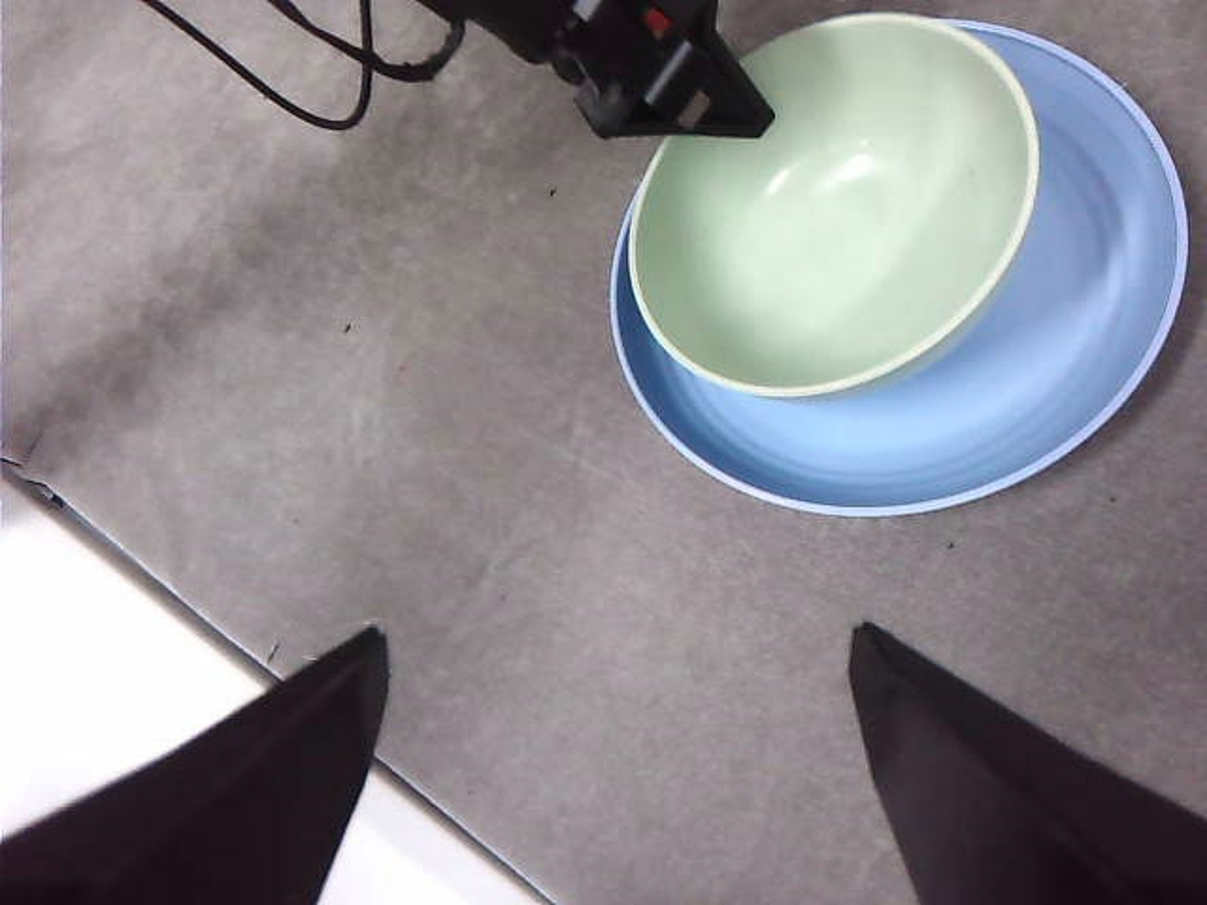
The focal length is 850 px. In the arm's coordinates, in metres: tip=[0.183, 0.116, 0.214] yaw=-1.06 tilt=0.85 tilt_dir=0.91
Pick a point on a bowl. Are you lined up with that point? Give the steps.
Bowl: pixel (830, 210)
Going straight down, the gripper lands at: (842, 743)
Gap right in the picture ≈ 0.015 m
Gap up in the picture ≈ 0.204 m
Picture right, in the arm's axes = (cos(yaw), sin(yaw)) = (cos(-1.06), sin(-1.06)) = (0.489, -0.872)
Picture up, in the arm's axes = (-sin(yaw), cos(yaw)) = (0.872, 0.489)
Move = gap right × picture right + gap up × picture up = 0.015 × (0.489, -0.872) + 0.204 × (0.872, 0.489) = (0.185, 0.087) m
Target = tip + move = (0.183, 0.116) + (0.185, 0.087) = (0.368, 0.203) m
Distance to move = √(0.185² + 0.087²) = 0.204 m
Lined up (within 0.02 m)? 0.204 ≥ 0.02, so no
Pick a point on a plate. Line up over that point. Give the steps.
Plate: pixel (1019, 396)
Going straight down, the gripper lands at: (842, 743)
Gap right in the picture ≈ 0.071 m
Gap up in the picture ≈ 0.115 m
Picture right, in the arm's axes = (cos(yaw), sin(yaw)) = (cos(-1.06), sin(-1.06)) = (0.489, -0.872)
Picture up, in the arm's axes = (-sin(yaw), cos(yaw)) = (0.872, 0.489)
Move = gap right × picture right + gap up × picture up = 0.071 × (0.489, -0.872) + 0.115 × (0.872, 0.489) = (0.135, -0.006) m
Target = tip + move = (0.183, 0.116) + (0.135, -0.006) = (0.318, 0.110) m
Distance to move = √(0.135² + (-0.006)²) = 0.135 m
Already lined up (within 0.02 m)? 0.135 ≥ 0.02, so no
